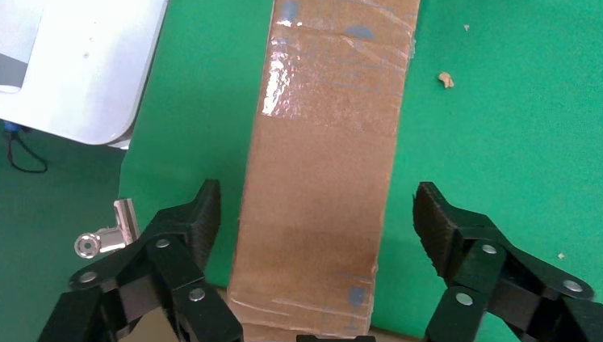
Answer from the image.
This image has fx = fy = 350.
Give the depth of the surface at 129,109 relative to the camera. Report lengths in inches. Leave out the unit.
29.0

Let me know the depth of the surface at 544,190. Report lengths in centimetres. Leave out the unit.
33.0

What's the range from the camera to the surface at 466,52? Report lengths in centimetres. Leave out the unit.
33.9

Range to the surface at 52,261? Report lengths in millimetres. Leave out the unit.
1028

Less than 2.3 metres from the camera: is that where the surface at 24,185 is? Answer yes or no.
Yes.

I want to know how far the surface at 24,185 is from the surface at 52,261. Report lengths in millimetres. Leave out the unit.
241

